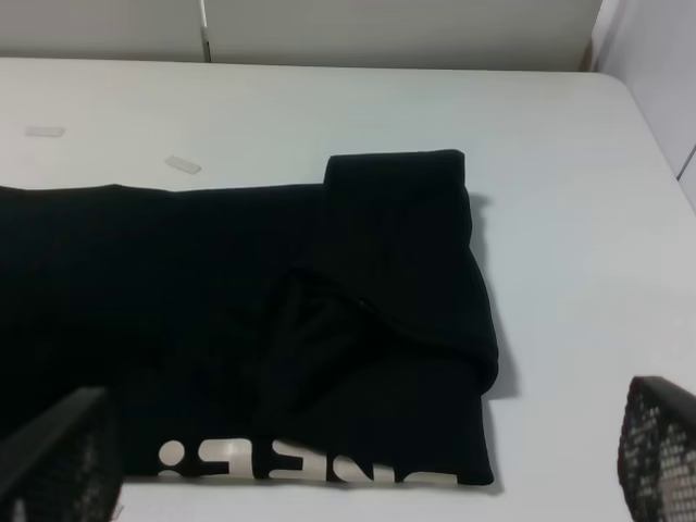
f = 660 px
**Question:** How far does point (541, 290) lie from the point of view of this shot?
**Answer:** Approximately 49.3 cm.

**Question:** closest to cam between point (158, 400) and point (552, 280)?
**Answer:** Point (158, 400).

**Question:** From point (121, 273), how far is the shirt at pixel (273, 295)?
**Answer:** Approximately 11.5 cm.

